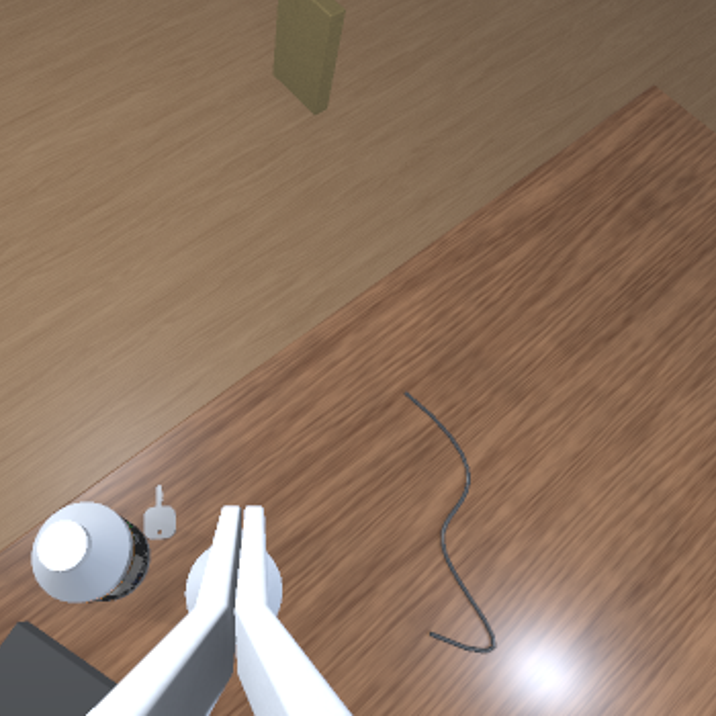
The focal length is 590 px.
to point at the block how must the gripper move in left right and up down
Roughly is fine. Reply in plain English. Lining the jaws up with the block requires a translation of 0.18 m to the left and 0.30 m down.
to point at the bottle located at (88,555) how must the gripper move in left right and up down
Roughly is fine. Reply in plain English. Lining the jaws up with the bottle located at (88,555) requires a translation of 0.12 m to the left and 0.16 m down.
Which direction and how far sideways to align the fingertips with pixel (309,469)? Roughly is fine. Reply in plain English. The lateral offset of pixel (309,469) from the gripper fingertips is 0.03 m to the right.
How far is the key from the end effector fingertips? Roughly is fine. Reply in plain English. The key lies roughly 0.41 m from the fingertips.
